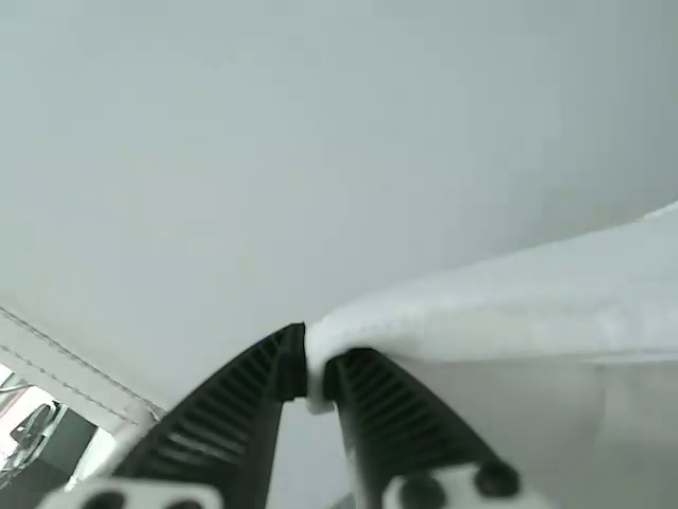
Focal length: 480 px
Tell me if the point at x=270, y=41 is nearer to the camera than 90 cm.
Yes.
